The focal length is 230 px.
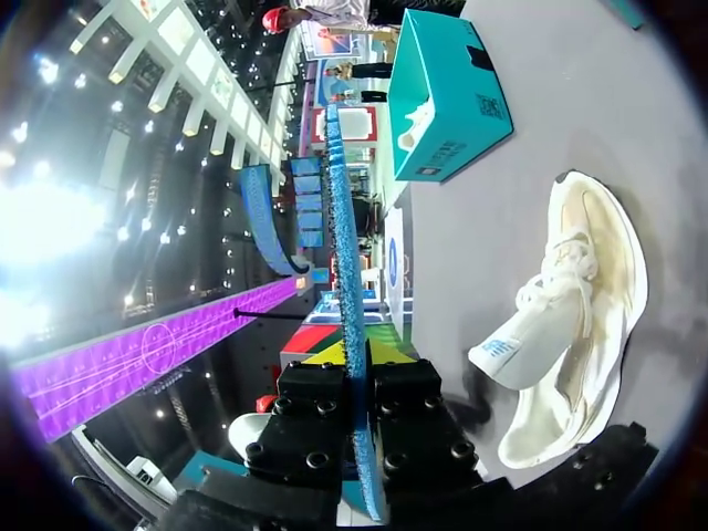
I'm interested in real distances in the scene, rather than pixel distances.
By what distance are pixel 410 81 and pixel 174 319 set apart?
598.2 cm

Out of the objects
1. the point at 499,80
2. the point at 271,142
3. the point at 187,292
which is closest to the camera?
the point at 499,80

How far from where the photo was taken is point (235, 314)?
681.4cm

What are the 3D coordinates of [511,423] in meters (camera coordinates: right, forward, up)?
(0.253, 0.247, -0.279)

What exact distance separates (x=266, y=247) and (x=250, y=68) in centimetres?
673.7

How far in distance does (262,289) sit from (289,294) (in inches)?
38.56

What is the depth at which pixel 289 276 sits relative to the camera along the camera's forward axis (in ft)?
26.387

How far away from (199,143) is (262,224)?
11.043 feet

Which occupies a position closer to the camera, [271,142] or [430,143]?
[430,143]

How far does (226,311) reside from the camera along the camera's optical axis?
639.5 cm

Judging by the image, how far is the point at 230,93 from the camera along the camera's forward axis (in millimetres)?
5212

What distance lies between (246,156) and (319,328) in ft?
20.226

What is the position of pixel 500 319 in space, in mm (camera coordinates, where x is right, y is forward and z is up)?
(249, 345, -114)

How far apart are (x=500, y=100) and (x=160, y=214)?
5.942m

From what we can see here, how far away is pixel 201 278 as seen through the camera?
539.6 cm

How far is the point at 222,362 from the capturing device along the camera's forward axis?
18.875 feet

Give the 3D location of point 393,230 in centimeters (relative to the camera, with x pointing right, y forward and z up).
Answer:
(78.0, 522.6, 53.0)

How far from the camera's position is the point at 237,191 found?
6916 millimetres

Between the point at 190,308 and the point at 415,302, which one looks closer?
the point at 415,302

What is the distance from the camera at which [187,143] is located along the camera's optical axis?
4.311 m

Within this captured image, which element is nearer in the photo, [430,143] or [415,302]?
[430,143]

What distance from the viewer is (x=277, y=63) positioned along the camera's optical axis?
6687 mm

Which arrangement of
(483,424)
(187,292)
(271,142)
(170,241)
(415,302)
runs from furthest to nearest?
(271,142) > (187,292) > (170,241) > (415,302) > (483,424)
